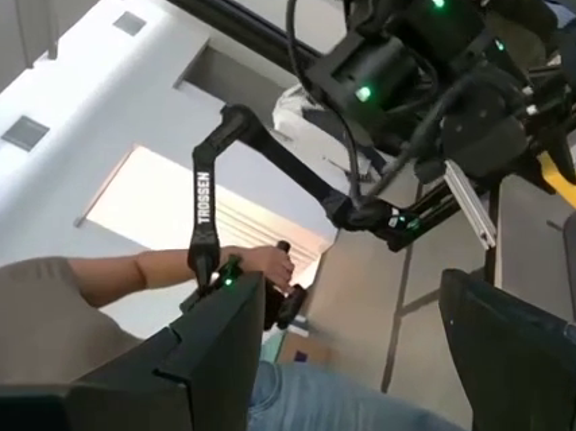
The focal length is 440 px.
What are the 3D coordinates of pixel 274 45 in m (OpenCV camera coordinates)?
(-0.016, -0.220, 0.564)

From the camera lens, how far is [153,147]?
3364 mm

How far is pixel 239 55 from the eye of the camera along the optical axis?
12.042ft

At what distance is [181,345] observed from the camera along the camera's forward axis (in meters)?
0.07

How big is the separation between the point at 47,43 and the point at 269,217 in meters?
2.01

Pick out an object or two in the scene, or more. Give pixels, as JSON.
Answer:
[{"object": "arm link", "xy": [203, 201]}]

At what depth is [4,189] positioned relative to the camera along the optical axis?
299.6cm

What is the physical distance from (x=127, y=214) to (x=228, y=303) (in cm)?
333.8

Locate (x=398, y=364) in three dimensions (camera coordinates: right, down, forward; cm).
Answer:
(53.7, 72.1, 207.0)

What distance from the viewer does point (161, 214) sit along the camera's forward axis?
3294 mm

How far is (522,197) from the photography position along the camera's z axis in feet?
1.55

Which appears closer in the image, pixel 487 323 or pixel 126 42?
pixel 487 323

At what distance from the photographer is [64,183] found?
3.11 m

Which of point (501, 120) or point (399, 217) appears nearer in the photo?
point (501, 120)

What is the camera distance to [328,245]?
3.79 metres

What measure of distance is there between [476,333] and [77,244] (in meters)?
3.32

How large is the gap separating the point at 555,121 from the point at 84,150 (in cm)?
333.9
